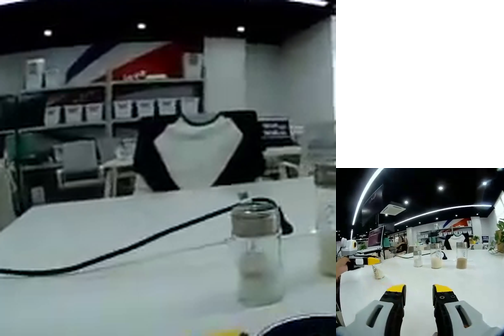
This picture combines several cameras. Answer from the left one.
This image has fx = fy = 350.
Q: How far does the spot at (315, 25) lie from the point of view of this shot, in metres?
A: About 4.31 m.
Q: How much further from the lens than the spot at (333, 143) is the spot at (323, 20), in metres?
A: About 1.78 m.
Q: Tell me the distance between the camera and the spot at (323, 58). (in metres)
A: About 4.15 m.
Q: Depth estimate for the spot at (176, 148), please. (in metres)
A: About 1.24 m.
Q: Need depth of the spot at (55, 84) from the camera. (in metres)
A: About 4.99 m.
Q: What's the camera's distance to the spot at (192, 102), in metres?
A: About 5.04 m.
